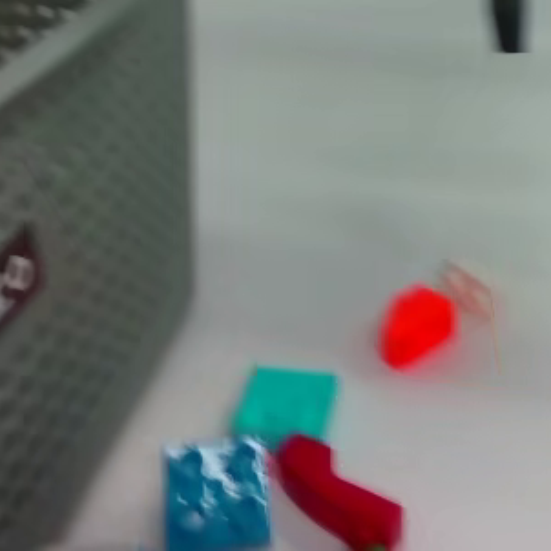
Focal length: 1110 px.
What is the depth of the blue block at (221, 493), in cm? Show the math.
True span ~ 3.0 cm
Edge pixels: (166, 497), (268, 491)
Span in pixels = sqrt((268 - 166)**2 + (497 - 491)**2) = 102 px
Distance from the camera = focal length * true span / span in pixels = 1110 * 3.0 / 102 = 32.6 cm
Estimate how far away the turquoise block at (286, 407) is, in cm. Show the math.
True span ~ 3.1 cm
Edge pixels: (243, 396), (330, 419)
Span in pixels = sqrt((330 - 243)**2 + (419 - 396)**2) = 90 px
Distance from the camera = focal length * true span / span in pixels = 1110 * 3.1 / 90 = 38.2 cm
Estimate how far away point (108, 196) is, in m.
0.330
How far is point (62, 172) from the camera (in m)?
0.299
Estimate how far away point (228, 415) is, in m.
0.383
